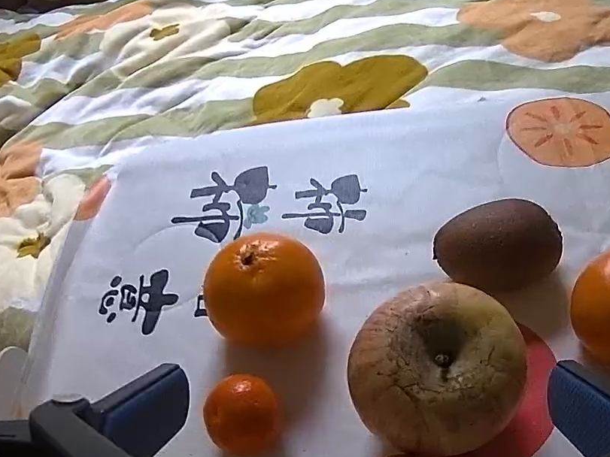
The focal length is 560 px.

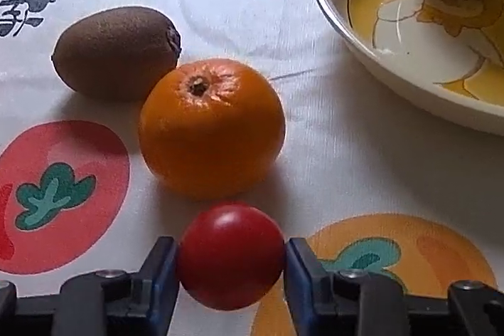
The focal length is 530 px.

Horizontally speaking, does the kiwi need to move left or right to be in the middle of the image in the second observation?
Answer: right
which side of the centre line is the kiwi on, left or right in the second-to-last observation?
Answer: right
